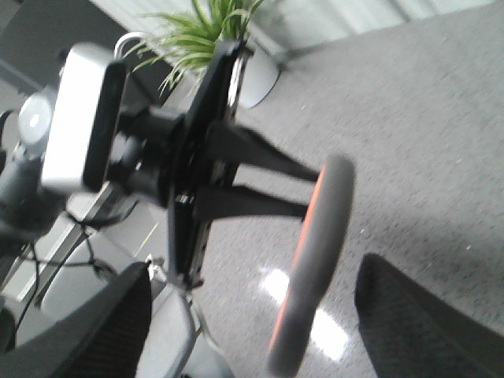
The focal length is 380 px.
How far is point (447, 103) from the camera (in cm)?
51.1
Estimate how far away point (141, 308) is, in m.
0.101
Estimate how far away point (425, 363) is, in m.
0.074
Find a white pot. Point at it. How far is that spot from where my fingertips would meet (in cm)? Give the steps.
Where the fingertips would meet: at (257, 285), depth ≈ 11.7 cm
White pot: at (261, 70), depth ≈ 101.7 cm
Forward = object depth - fingertip depth = 101.7 - 11.7 = 90.0 cm
Right of the fingertips ≈ 1.7 cm
Down from the fingertips ≈ -32.2 cm
Total distance = sqrt(forward^2 + right^2 + down^2) = sqrt(90.0^2 + 1.7^2 + (-32.2)^2) = 95.6 cm
